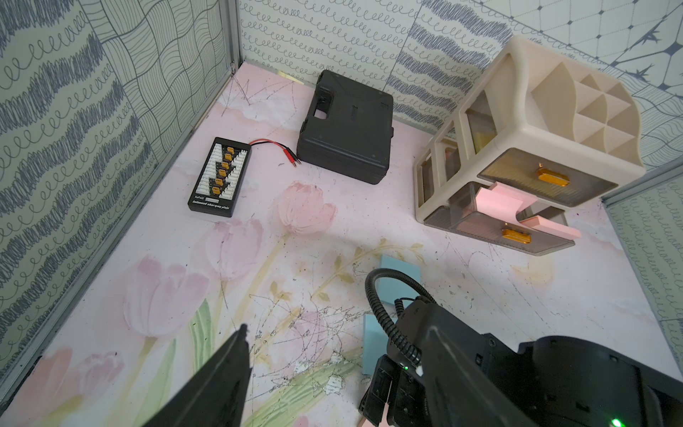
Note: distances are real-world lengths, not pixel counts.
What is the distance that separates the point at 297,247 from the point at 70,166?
12.13 inches

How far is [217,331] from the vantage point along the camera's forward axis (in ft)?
1.085

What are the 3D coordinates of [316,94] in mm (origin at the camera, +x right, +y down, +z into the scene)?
(-47, -243, 548)

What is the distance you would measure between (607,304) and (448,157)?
0.502 meters

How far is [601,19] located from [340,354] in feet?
2.407

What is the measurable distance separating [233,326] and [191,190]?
213mm

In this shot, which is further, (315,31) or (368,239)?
(315,31)

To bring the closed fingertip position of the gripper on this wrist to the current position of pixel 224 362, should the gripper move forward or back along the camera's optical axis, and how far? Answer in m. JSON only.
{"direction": "back", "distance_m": 0.019}

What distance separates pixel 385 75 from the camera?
0.605 m

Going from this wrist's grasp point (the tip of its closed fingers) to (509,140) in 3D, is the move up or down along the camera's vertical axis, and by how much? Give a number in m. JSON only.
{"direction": "up", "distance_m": 0.133}

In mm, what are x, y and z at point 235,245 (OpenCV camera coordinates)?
(-165, 58, 390)

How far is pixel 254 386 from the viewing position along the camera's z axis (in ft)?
1.028

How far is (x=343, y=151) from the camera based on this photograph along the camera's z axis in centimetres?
46.1

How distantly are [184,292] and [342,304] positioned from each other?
9.20 inches

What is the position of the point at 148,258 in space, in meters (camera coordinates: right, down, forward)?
(-0.275, 0.070, 0.349)

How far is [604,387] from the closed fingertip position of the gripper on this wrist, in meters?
0.168

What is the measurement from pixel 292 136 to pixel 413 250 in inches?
13.43

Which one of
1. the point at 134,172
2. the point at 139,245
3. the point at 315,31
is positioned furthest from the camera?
the point at 315,31

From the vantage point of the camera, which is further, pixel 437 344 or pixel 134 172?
pixel 134 172

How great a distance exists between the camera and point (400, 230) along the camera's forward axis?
1.606 ft

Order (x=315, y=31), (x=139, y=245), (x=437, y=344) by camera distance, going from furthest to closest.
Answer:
(x=315, y=31) > (x=139, y=245) > (x=437, y=344)

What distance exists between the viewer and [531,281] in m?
0.515

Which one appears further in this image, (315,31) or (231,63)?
(231,63)

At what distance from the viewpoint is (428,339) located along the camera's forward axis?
0.095 metres

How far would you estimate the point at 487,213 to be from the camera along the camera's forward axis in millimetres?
369

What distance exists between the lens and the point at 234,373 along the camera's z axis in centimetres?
8.2

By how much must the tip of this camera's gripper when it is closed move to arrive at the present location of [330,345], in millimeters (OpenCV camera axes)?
(-10, 143, 263)
